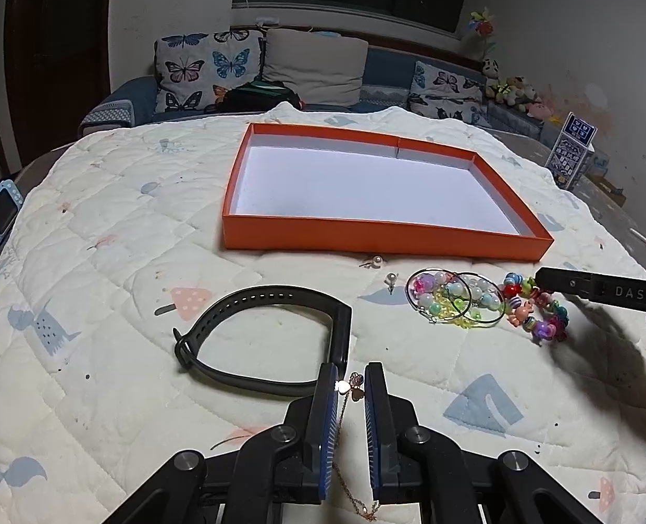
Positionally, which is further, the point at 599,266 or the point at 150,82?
the point at 150,82

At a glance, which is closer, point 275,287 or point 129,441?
point 129,441

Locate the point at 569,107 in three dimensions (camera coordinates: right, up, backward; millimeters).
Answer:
(1605, 1097, -1492)

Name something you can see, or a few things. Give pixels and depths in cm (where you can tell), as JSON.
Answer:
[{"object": "shallow orange cardboard tray", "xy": [384, 233], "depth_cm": 23.2}, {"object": "thin chain necklace", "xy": [357, 388]}]

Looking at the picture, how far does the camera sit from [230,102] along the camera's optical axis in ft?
4.64

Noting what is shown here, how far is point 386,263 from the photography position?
24.1cm

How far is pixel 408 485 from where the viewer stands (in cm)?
5.7

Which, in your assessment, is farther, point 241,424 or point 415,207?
point 415,207

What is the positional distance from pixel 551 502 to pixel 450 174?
39.8 cm

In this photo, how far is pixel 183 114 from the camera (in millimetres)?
1411

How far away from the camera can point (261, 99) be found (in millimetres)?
1370

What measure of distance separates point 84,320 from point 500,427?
27.2cm

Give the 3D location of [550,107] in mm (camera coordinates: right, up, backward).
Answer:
(1550, 1137, -1633)

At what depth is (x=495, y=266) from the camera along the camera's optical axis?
0.26 meters

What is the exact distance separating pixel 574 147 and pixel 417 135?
0.29m

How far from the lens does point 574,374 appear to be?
0.17m

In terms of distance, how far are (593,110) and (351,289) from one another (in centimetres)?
225.7

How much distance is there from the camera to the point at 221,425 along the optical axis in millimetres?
139
